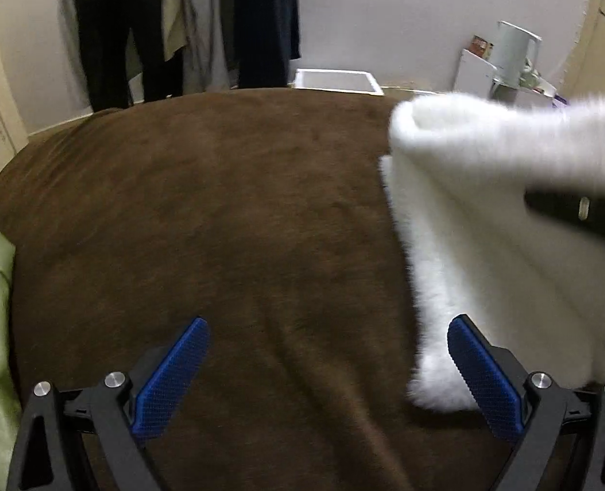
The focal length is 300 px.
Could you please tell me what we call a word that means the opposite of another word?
An antonym
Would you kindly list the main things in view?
Brown blanket, fluffy white fabric, gripper fingers, hanging clothes, green fabric, white objects in the background
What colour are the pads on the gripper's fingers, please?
Blue
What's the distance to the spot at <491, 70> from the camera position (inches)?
Looking through the camera, the spot at <491, 70> is about 33.3 inches away.
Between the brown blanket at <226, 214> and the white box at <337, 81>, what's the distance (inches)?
The vector from the brown blanket at <226, 214> to the white box at <337, 81> has a length of 39.4 inches.
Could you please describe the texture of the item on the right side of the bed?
Soft and fluffy
